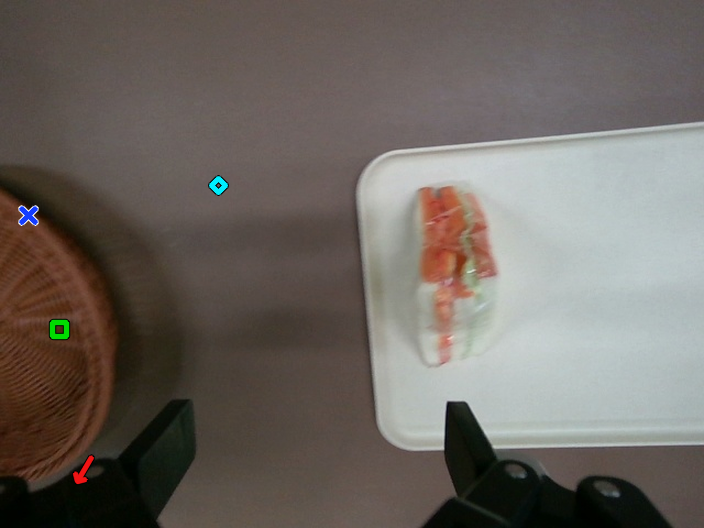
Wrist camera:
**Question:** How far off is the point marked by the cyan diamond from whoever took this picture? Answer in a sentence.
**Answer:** The camera is 36 cm from the point marked by the cyan diamond.

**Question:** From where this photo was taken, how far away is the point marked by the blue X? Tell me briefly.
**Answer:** Somewhere near 32 cm.

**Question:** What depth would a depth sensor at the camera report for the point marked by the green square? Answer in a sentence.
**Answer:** That's 39 cm.

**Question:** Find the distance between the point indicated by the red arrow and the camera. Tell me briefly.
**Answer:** About 10 cm from the camera.

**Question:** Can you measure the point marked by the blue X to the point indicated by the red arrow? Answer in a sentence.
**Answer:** My estimate is 30 cm.

